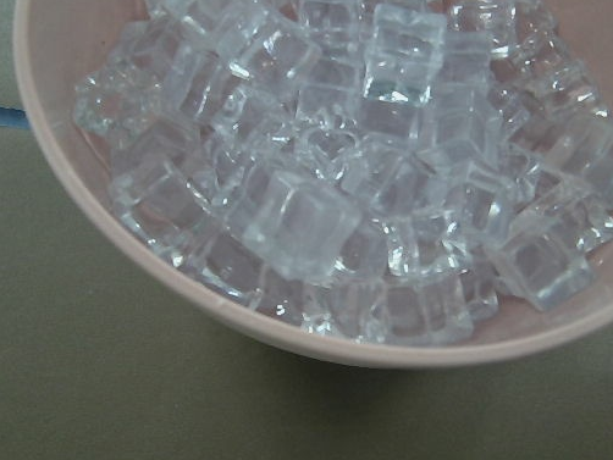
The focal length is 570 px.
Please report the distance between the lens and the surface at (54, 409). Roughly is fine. approximately 0.20 m
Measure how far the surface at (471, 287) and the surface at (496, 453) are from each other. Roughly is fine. approximately 0.08 m
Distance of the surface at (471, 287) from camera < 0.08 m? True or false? false
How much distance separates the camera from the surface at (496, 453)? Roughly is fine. approximately 0.21 m
